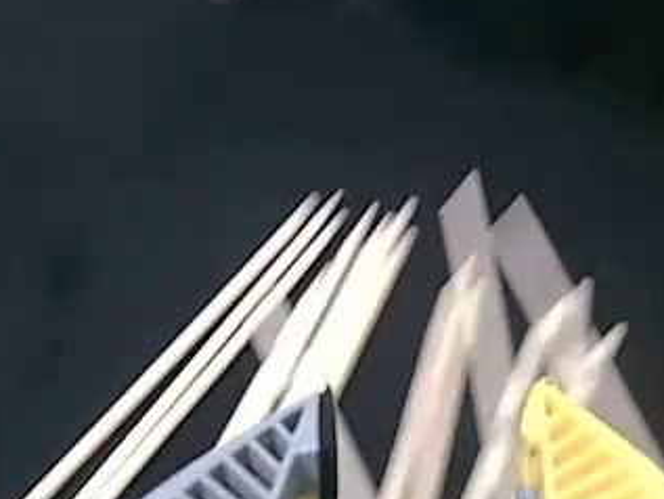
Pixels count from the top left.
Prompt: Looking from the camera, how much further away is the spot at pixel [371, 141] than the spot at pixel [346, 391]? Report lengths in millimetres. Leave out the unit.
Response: 72

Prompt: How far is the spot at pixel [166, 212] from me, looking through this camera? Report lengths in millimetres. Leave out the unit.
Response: 397

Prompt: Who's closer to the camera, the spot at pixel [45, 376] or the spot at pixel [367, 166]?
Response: spot at pixel [45, 376]

